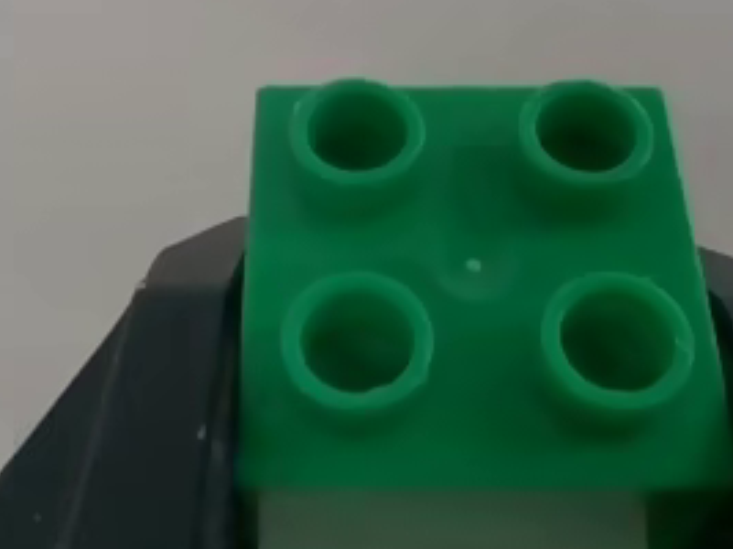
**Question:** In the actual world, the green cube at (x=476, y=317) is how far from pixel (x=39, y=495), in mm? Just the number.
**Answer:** 30

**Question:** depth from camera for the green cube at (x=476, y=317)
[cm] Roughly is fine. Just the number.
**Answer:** 7

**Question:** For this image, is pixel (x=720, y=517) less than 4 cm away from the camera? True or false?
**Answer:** False.

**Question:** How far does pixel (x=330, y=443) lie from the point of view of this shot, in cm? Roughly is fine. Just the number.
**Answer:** 7

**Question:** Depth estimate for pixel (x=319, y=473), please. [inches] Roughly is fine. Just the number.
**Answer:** 3

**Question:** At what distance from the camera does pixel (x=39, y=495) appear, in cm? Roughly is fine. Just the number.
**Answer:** 6

